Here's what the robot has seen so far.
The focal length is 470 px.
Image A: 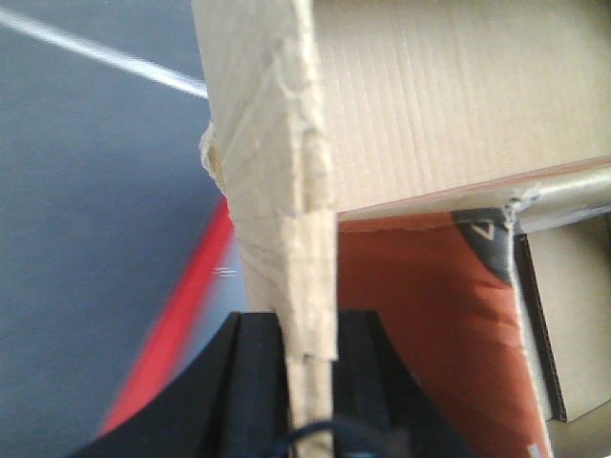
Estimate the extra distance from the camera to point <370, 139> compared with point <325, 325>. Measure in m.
0.205m
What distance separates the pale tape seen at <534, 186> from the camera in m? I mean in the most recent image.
0.114m
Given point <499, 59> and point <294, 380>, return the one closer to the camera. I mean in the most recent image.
Point <294, 380>
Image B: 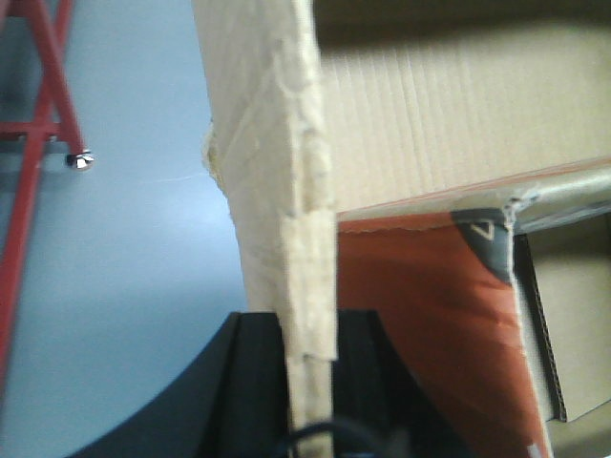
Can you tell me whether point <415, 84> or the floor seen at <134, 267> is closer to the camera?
Point <415, 84>
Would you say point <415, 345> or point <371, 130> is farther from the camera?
Point <371, 130>
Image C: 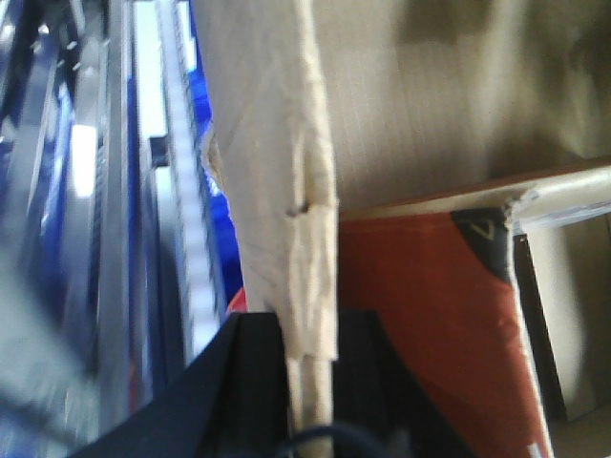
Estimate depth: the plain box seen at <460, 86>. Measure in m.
0.310m
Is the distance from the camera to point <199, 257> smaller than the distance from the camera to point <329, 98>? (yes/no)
No
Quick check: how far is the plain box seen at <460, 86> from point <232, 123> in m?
0.219m
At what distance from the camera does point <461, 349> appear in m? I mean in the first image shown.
0.139m
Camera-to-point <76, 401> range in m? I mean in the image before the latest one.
1.067m
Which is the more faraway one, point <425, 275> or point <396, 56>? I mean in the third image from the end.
Point <396, 56>
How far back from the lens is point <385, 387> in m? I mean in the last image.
0.080m
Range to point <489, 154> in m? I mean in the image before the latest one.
0.306m
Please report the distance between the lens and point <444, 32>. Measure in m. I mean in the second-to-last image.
0.302m
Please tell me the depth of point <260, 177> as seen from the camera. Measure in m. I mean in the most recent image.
0.111m
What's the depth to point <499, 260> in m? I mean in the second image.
0.127m
